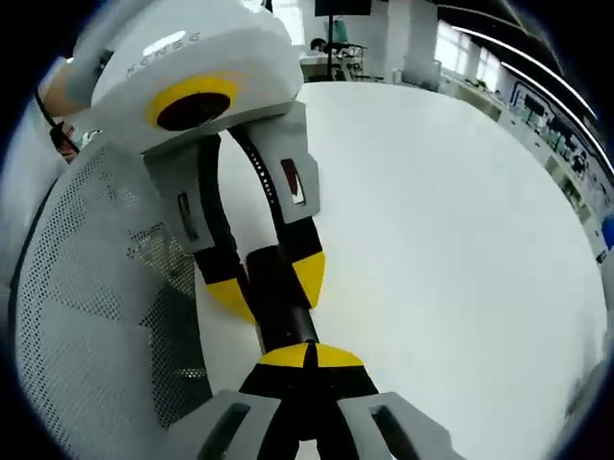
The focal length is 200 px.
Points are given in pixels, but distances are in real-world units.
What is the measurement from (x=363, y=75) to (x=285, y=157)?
334.7 centimetres

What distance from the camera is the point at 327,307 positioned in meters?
0.155

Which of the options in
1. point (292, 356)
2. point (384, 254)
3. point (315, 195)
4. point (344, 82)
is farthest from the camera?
point (344, 82)

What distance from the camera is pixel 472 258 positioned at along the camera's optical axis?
16.8 centimetres

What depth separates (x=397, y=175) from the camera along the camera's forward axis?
0.773ft

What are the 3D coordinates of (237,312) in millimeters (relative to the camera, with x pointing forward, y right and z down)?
(136, -52, 49)

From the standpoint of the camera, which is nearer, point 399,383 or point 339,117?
point 399,383

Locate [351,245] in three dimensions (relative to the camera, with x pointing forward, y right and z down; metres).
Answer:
(0.183, 0.040, 0.000)

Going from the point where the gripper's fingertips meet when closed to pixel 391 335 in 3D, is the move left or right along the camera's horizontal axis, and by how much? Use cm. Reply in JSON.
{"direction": "right", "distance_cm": 5.5}

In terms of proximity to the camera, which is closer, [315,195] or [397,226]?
[315,195]

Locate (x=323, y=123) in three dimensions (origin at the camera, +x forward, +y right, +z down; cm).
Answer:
(32.0, 2.9, -22.3)

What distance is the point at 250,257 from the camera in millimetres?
171

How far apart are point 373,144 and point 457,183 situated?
143mm

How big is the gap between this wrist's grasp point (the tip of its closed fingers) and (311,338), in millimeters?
16

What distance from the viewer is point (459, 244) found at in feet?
0.583

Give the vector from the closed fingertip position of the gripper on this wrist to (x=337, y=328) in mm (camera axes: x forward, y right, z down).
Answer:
(18, 11, 8)

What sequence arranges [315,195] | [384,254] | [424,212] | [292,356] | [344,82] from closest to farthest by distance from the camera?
1. [292,356]
2. [315,195]
3. [384,254]
4. [424,212]
5. [344,82]

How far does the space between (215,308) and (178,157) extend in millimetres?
124

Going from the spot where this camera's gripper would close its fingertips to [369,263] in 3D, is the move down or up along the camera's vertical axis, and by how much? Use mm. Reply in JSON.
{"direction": "up", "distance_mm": 40}

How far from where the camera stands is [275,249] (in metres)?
0.174

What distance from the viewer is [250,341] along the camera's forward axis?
0.142m

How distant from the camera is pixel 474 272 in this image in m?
0.159

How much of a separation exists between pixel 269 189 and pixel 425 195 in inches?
7.87

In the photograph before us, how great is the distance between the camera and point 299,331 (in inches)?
5.37

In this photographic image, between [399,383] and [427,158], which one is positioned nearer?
[399,383]

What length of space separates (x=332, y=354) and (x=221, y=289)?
3.20 inches

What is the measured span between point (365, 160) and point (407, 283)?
17.6cm
